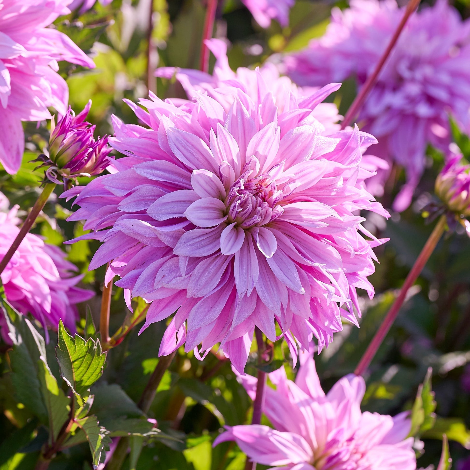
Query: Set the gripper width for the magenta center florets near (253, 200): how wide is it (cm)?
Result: about 2.6 cm
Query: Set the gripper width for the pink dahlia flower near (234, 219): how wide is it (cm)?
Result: about 14.6 cm
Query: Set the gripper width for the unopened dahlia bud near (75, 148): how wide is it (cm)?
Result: about 3.9 cm
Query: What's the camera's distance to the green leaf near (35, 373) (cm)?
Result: about 43.3 cm
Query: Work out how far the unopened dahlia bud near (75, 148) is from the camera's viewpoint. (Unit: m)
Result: about 0.384 m
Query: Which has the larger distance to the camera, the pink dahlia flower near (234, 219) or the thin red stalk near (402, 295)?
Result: the thin red stalk
